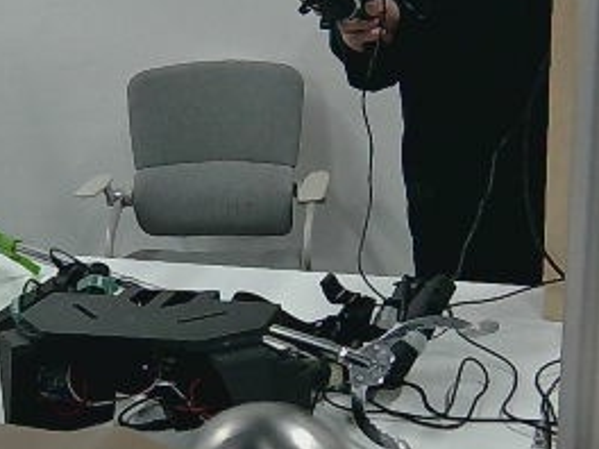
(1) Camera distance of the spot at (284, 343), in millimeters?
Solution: 1089 millimeters.
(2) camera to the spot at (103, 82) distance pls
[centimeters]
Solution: 281.1 centimeters.
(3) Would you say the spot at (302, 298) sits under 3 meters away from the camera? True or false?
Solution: True.
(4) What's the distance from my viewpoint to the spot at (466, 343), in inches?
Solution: 47.7 inches.
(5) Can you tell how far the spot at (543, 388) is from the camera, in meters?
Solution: 1.097 meters.
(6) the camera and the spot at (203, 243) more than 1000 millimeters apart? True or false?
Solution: True.
